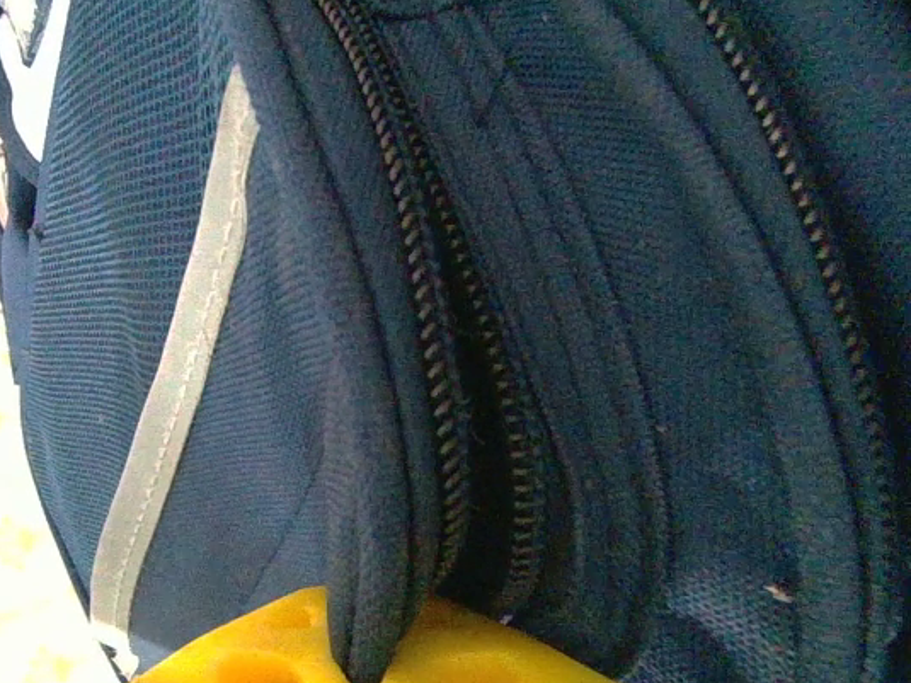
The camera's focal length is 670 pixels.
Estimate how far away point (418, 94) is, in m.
0.071
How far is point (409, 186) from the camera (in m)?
0.067
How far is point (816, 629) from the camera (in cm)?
6.8
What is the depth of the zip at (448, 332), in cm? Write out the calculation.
Physical size ~ 6.7 cm
Edges: (386, 43), (508, 611)
Apparent size = sqrt((508 - 386)**2 + (611 - 43)**2) = 581 px
Distance = focal length * physical size / apparent size = 670 * 6.7 / 581 = 7.7 cm
